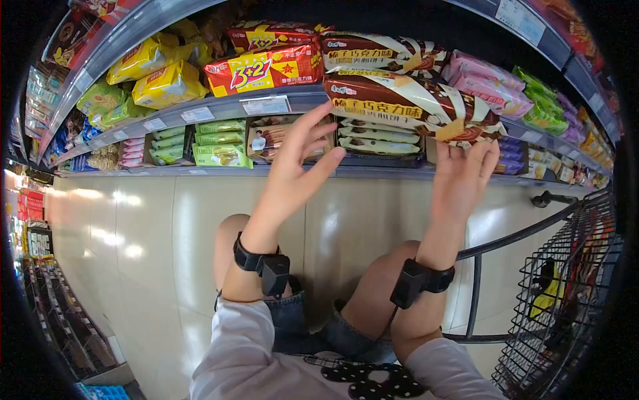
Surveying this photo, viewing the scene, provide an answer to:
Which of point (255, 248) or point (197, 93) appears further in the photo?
point (197, 93)

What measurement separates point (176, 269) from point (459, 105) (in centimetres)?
334.9

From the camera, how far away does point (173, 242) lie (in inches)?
82.99

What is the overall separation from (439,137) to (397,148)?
0.276m

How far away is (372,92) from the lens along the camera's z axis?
0.172 meters

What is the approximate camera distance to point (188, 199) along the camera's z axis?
1781 millimetres

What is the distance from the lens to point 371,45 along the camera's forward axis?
0.740ft

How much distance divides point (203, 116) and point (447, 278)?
1.577 ft

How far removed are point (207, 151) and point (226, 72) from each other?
1.108 feet

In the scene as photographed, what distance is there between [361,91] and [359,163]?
365mm

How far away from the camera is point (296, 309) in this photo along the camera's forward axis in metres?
0.395

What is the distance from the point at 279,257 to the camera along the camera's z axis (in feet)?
0.784

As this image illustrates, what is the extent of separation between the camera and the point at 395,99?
0.168 meters

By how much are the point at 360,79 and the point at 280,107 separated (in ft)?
0.583

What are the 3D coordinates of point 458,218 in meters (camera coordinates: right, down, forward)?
(0.159, 0.034, 0.190)

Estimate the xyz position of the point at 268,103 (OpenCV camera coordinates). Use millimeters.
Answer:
(-80, -135, 303)

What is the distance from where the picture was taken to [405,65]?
0.813 feet

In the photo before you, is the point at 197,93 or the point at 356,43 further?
the point at 197,93

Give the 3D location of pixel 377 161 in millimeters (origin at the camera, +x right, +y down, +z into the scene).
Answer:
(157, -70, 525)

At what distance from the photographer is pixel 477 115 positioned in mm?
138
